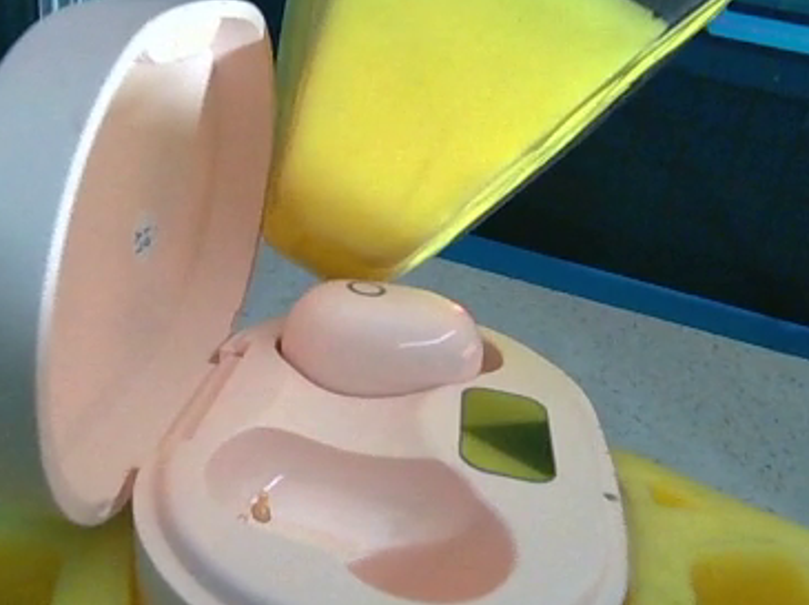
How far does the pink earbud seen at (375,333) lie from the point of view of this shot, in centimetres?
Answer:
8.3 cm
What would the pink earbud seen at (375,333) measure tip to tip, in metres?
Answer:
0.020 m
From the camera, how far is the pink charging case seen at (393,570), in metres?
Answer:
0.064 m
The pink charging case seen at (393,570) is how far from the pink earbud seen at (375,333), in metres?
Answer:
0.024 m
